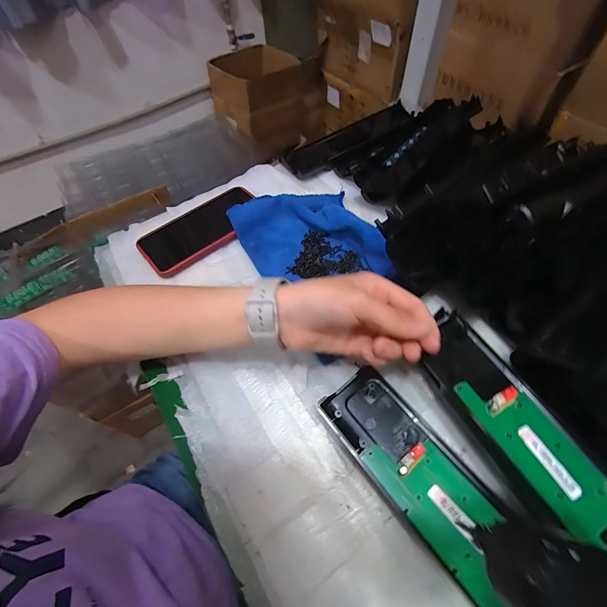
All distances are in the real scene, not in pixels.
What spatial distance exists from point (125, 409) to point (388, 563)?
862 millimetres

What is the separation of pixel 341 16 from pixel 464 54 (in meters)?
0.572

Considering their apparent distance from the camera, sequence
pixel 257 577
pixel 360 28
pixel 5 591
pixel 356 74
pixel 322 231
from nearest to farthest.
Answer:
1. pixel 5 591
2. pixel 257 577
3. pixel 322 231
4. pixel 360 28
5. pixel 356 74

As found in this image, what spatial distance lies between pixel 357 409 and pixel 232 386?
11.9cm

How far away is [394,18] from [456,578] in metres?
1.588

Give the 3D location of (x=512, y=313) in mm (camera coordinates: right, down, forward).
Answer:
(203, 10, 309)

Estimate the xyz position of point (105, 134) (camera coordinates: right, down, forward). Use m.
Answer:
(-0.840, -0.717, 1.351)

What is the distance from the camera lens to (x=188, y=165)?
144.0 centimetres

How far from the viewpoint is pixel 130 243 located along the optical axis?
41.3 cm

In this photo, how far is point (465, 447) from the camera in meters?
0.272

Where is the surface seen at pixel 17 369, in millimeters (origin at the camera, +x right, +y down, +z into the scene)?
(-218, 50, 242)

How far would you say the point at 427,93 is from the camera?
52.8 centimetres

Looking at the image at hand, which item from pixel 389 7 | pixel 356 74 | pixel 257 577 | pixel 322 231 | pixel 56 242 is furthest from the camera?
pixel 356 74

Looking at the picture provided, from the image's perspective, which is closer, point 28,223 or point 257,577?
point 257,577

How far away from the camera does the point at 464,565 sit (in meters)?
0.219

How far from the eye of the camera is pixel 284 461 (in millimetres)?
269

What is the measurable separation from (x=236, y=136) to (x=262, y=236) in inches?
51.19

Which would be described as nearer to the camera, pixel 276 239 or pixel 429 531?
pixel 429 531

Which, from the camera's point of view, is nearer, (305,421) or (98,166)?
(305,421)

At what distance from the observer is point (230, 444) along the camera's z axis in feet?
0.918

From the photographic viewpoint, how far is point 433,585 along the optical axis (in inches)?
8.73

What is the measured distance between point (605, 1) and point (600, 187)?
2.724 ft

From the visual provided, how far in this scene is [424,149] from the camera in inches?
16.95
